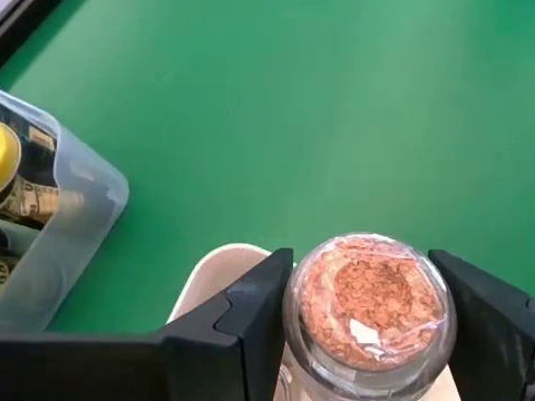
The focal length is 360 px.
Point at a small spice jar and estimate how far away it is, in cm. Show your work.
Position in the image: (371, 318)
Endpoints: (283, 316), (455, 316)
Apparent size = 455 - 283 = 172 px
True size: about 3.7 cm
Depth = focal length * true size / apparent size = 360 * 3.7 / 172 = 7.7 cm
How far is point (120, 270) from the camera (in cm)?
26.0
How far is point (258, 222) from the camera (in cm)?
26.0
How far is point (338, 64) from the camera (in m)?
0.29
